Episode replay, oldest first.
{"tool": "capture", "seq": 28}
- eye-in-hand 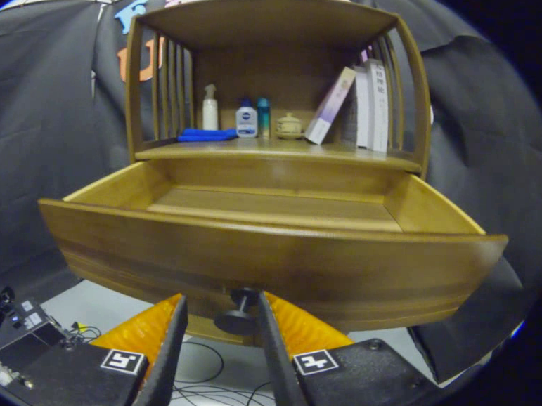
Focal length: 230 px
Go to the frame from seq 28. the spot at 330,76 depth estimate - 58 cm
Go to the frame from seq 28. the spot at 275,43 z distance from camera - 53 cm
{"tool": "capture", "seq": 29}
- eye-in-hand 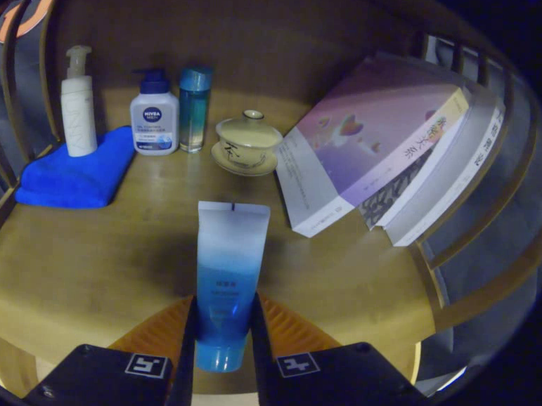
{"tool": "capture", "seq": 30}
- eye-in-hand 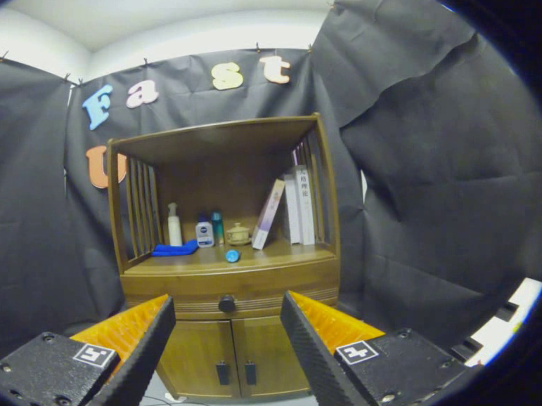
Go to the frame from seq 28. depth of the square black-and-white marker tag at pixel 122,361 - 5 cm
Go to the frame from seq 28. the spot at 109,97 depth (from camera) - 83 cm
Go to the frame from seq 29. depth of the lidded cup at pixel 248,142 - 25 cm
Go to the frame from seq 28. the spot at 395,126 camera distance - 43 cm
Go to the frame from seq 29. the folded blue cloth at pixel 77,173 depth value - 18 cm
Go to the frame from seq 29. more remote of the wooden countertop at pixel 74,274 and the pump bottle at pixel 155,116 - the pump bottle
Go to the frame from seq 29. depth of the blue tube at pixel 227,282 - 11 cm
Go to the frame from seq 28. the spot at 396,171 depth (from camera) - 40 cm
